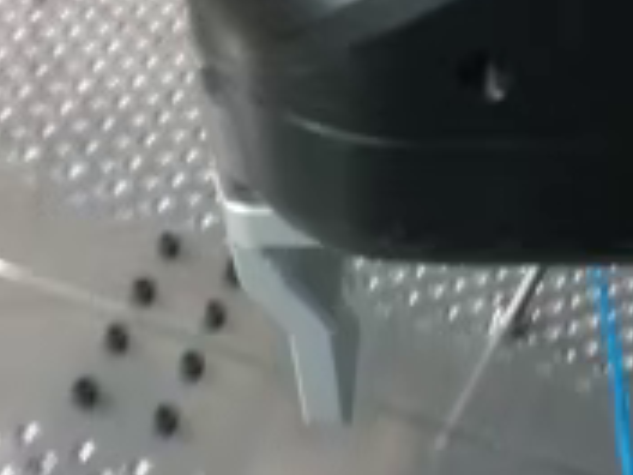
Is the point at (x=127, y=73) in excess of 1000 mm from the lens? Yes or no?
no
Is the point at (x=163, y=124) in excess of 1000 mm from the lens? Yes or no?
no
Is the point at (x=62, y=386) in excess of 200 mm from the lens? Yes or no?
yes
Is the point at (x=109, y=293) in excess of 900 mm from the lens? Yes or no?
no
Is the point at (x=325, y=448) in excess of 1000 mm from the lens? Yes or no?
no
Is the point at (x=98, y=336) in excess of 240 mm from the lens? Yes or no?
yes
